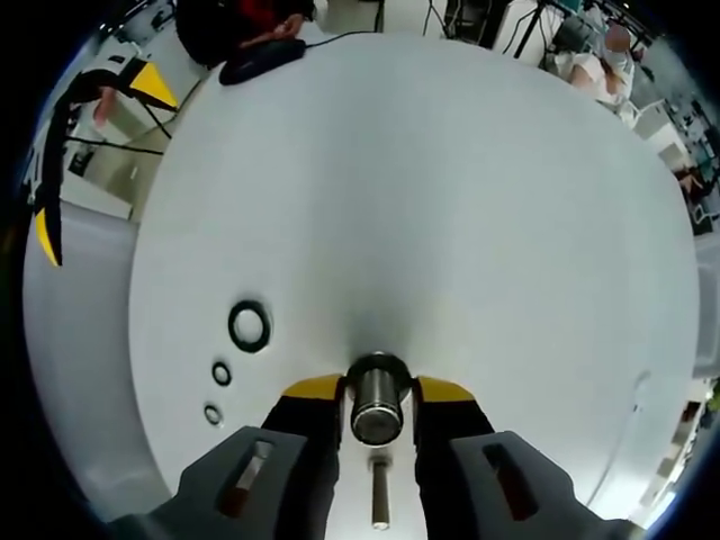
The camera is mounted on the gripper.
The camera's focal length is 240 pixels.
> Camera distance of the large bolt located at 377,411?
around 7 centimetres
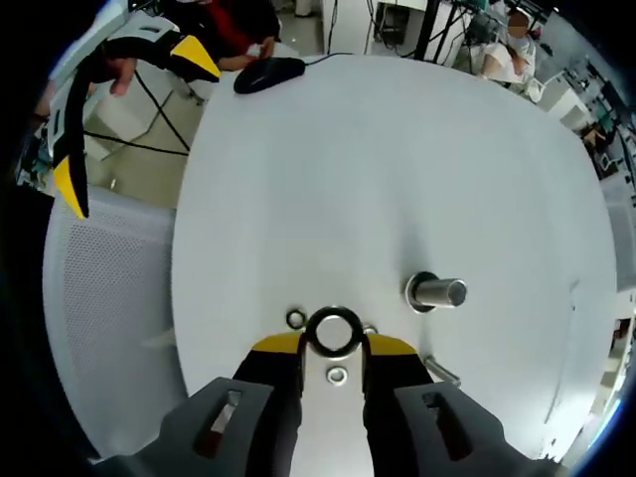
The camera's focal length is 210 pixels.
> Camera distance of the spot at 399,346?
around 9 centimetres
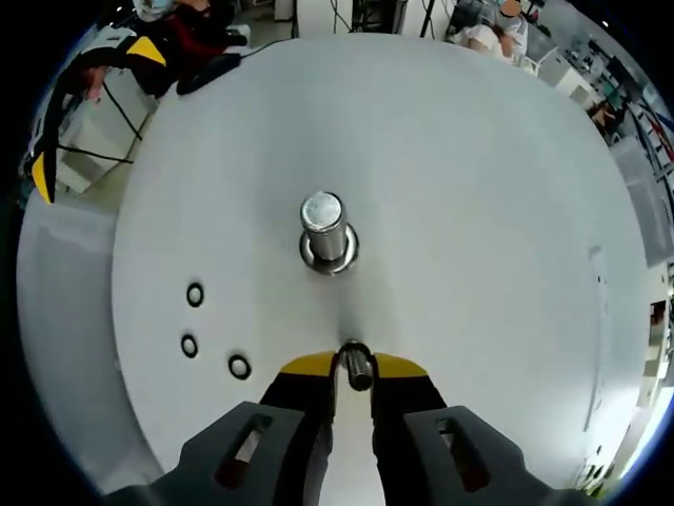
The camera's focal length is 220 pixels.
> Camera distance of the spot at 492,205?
around 16 centimetres
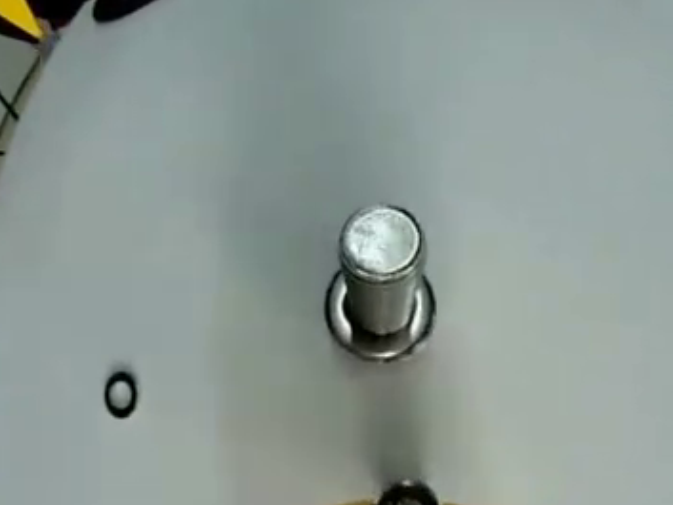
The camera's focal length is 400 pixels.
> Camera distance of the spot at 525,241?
around 15 centimetres
